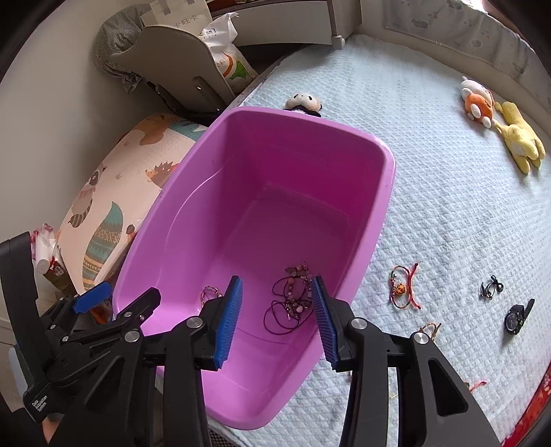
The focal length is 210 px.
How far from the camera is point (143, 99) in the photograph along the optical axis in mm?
777

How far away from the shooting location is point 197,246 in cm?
34.4

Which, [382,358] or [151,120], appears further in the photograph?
[151,120]

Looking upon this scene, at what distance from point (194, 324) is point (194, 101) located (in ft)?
2.833

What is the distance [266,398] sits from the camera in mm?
169

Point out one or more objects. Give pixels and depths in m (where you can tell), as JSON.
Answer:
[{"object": "watch", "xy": [517, 316]}, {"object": "red cord bracelet", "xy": [403, 291]}, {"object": "bed", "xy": [448, 206], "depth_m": 0.327}, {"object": "beaded necklace", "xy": [293, 297]}, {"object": "small dark clip", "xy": [491, 287]}]

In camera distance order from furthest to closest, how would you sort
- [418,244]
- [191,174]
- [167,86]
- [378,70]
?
[167,86] → [378,70] → [418,244] → [191,174]

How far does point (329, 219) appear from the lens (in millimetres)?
381

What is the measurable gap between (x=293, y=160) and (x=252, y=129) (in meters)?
0.080

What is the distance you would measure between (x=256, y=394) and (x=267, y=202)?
1.107ft

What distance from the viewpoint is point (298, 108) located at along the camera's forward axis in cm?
43.5

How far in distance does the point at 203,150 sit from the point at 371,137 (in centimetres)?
22.2

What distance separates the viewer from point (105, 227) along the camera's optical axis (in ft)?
1.581

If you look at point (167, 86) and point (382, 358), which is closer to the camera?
point (382, 358)

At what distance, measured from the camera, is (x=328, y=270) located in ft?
1.162

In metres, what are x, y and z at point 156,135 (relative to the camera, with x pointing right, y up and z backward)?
(-0.427, 0.352, -0.607)

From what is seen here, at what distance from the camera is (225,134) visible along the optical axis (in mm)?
287

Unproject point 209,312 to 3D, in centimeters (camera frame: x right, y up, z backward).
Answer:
(-3.2, -3.7, -9.4)
